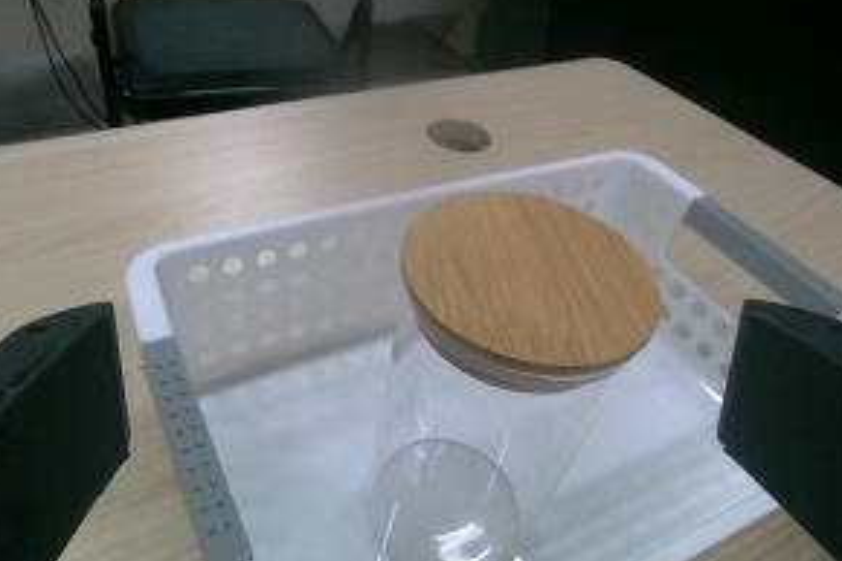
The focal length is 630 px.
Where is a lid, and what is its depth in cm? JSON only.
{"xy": [532, 289], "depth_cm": 15.8}
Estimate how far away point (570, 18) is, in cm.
142.1
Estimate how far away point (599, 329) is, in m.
0.149
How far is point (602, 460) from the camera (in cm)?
27.0
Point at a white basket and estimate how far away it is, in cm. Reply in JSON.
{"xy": [262, 300], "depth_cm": 27.0}
